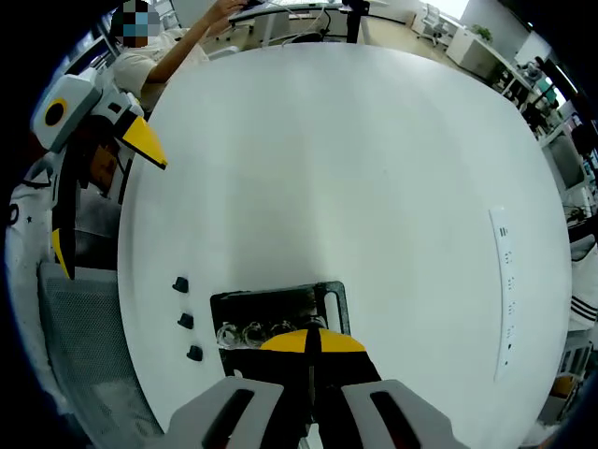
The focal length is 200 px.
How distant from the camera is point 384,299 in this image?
190 millimetres

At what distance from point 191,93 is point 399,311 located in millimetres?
494

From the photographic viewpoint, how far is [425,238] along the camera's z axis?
20.3cm

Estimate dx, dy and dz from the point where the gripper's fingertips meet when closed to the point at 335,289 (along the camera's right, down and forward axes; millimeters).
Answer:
(24, -12, 63)

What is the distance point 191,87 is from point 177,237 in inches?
12.76

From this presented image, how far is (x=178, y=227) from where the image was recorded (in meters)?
0.206

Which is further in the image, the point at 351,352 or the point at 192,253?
the point at 192,253

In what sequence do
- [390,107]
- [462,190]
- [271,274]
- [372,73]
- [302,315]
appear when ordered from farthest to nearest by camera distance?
1. [372,73]
2. [390,107]
3. [462,190]
4. [271,274]
5. [302,315]

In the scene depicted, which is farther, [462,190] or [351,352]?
[462,190]

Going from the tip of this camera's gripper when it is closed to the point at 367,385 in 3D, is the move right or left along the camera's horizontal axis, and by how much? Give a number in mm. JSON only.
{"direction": "right", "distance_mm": 18}

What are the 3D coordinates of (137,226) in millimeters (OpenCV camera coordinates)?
(-243, -16, 207)

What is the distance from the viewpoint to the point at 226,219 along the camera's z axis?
0.681 feet

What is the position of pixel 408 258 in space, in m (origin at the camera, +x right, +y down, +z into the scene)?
(0.111, 0.023, 0.199)

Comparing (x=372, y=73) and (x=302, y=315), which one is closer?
(x=302, y=315)

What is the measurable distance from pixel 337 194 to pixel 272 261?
0.330 feet

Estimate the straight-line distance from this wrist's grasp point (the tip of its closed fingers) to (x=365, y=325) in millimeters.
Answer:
86

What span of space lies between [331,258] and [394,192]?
0.359 feet

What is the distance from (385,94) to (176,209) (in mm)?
365

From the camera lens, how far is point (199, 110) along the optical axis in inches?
9.69

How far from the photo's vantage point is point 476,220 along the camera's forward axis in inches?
8.18

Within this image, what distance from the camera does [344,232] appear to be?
8.04 inches

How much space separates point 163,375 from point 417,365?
326 millimetres

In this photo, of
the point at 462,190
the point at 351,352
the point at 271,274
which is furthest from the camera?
the point at 462,190

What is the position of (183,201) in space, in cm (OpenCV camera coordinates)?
(-15.6, -4.6, 21.3)

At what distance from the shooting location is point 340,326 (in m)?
0.182

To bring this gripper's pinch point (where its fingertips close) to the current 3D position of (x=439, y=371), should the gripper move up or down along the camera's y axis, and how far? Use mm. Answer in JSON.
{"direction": "down", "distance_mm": 109}

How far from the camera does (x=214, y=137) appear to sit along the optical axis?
232mm
